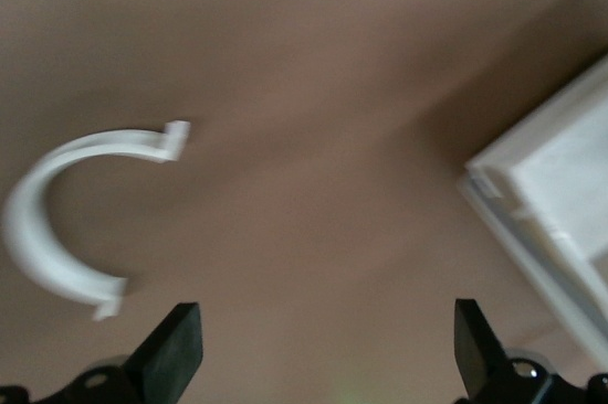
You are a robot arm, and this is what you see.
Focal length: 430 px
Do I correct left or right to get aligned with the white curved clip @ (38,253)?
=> left
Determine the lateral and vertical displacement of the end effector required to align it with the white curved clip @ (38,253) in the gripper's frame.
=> 25.6 cm left and 4.3 cm down
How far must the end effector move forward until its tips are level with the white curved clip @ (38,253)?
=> 18.6 cm
